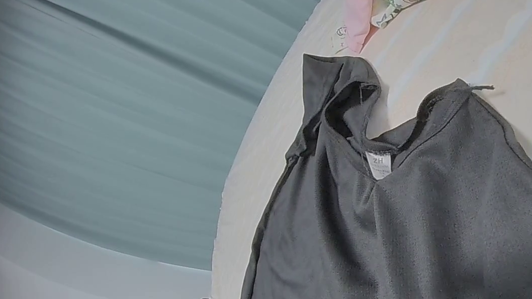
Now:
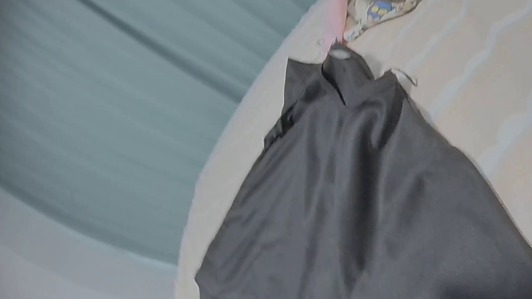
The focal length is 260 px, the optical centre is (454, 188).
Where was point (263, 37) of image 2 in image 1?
[274, 33]
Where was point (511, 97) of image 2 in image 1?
out of view
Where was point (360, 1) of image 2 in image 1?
out of view
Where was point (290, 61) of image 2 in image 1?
[307, 57]
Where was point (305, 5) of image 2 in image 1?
out of view
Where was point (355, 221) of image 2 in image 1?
out of view
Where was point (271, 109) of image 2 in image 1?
[291, 113]
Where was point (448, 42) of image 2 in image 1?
out of view
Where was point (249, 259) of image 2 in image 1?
out of view
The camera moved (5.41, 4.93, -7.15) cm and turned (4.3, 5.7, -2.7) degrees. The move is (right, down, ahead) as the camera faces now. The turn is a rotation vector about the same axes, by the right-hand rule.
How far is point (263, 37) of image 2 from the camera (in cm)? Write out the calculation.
Match in image 1: (274, 33)
Lens distortion: too large to triangulate
Depth by eye ≈ 114.9 cm
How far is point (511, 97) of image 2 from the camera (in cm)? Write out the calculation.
Match in image 1: out of view, so can't triangulate
Depth by eye ≈ 16.6 cm
